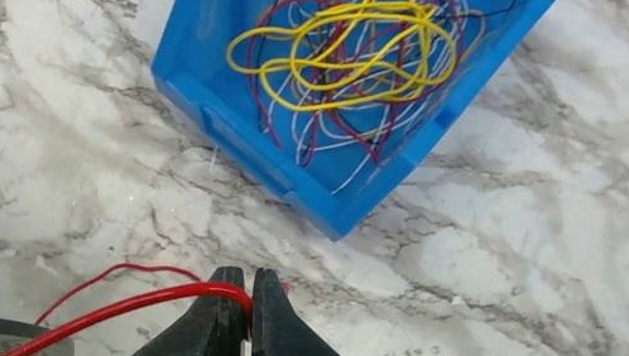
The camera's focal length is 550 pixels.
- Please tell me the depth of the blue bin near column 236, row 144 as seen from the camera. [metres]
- Its depth is about 0.337 m.
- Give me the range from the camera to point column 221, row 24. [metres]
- It's about 0.331 m away.
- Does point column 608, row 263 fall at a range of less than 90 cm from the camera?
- yes
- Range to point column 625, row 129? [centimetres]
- Around 43.2 cm.
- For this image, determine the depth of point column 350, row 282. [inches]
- I'd say 14.5 in.
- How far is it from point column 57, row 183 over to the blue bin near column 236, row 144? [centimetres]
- Close to 12.5 cm.
